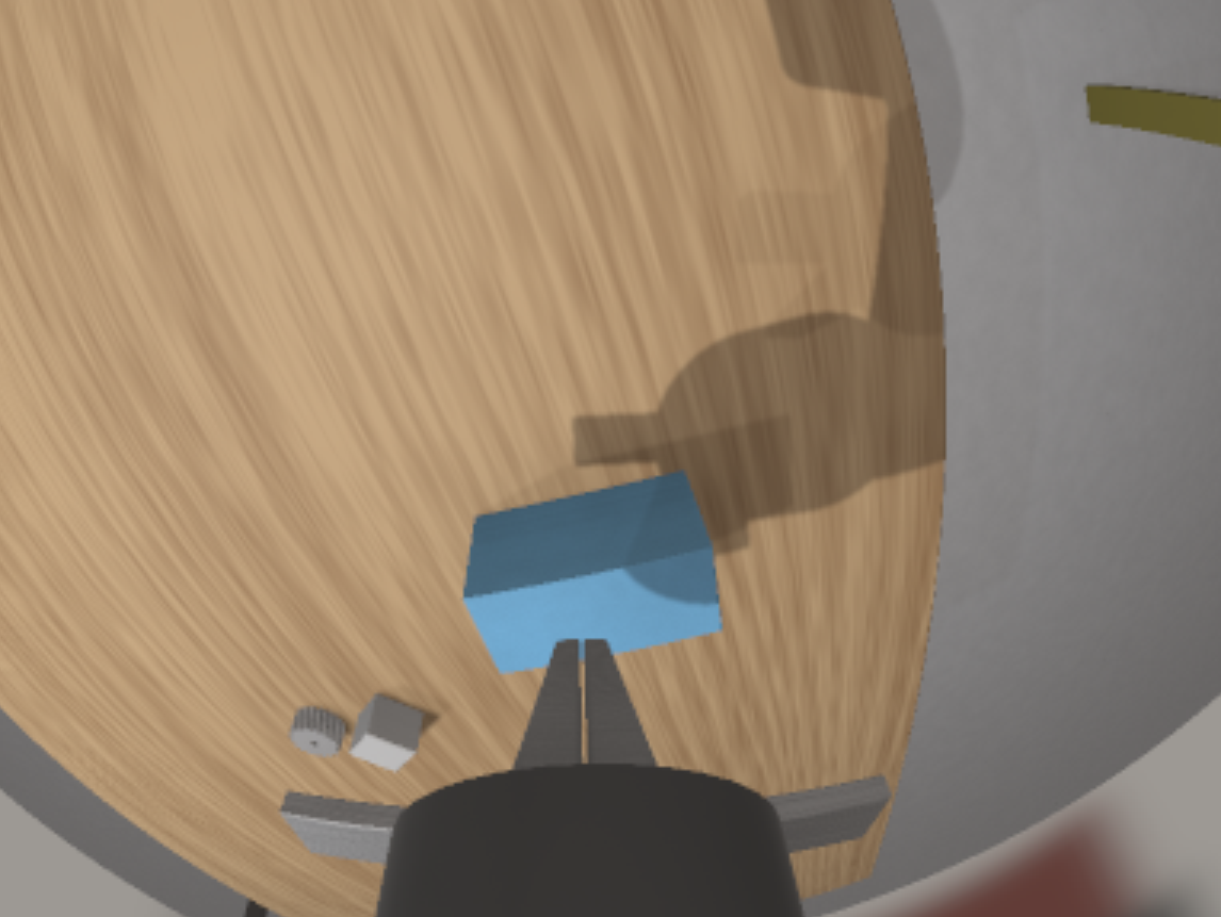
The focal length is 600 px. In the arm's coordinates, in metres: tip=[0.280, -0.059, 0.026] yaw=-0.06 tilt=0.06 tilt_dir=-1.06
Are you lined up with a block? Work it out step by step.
Block: pixel (592, 573)
Spot straight below the gripper: (568, 458)
Gap right in the picture ≈ 0.006 m
Gap up in the picture ≈ -0.016 m
Picture right, in the arm's axes = (cos(yaw), sin(yaw)) = (cos(-0.06), sin(-0.06)) = (0.998, -0.060)
Picture up, in the arm's axes = (-sin(yaw), cos(yaw)) = (0.060, 0.998)
Move = gap right · picture right + gap up · picture up = 0.006 · (0.998, -0.060) + (-0.016) · (0.060, 0.998) = (0.005, -0.016) m
Target = tip + move = (0.280, -0.059) + (0.005, -0.016) = (0.285, -0.075) m
Distance to move = √(0.005² + (-0.016)²) = 0.017 m
Lined up (within 0.02 m)? 0.017 < 0.02, so yes
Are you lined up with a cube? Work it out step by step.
Cube: pixel (385, 733)
Spot straight below the gripper: (568, 458)
Gap right in the picture ≈ -0.101 m
Gap up in the picture ≈ -0.148 m
Picture right, in the arm's axes = (cos(yaw), sin(yaw)) = (cos(-0.06), sin(-0.06)) = (0.998, -0.060)
Picture up, in the arm's axes = (-sin(yaw), cos(yaw)) = (0.060, 0.998)
Move = gap right · picture right + gap up · picture up = -0.101 · (0.998, -0.060) + (-0.148) · (0.060, 0.998) = (-0.110, -0.142) m
Target = tip + move = (0.280, -0.059) + (-0.110, -0.142) = (0.170, -0.201) m
Distance to move = √((-0.110)² + (-0.142)²) = 0.180 m
Lined up (within 0.02 m)? 0.180 ≥ 0.02, so no
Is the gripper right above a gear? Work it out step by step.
Gear: pixel (318, 730)
Spot straight below the gripper: (568, 458)
Gap right in the picture ≈ -0.147 m
Gap up in the picture ≈ -0.164 m
Picture right, in the arm's axes = (cos(yaw), sin(yaw)) = (cos(-0.06), sin(-0.06)) = (0.998, -0.060)
Picture up, in the arm's axes = (-sin(yaw), cos(yaw)) = (0.060, 0.998)
Move = gap right · picture right + gap up · picture up = -0.147 · (0.998, -0.060) + (-0.164) · (0.060, 0.998) = (-0.157, -0.155) m
Target = tip + move = (0.280, -0.059) + (-0.157, -0.155) = (0.123, -0.214) m
Distance to move = √((-0.157)² + (-0.155)²) = 0.221 m
Lined up (within 0.02 m)? 0.221 ≥ 0.02, so no
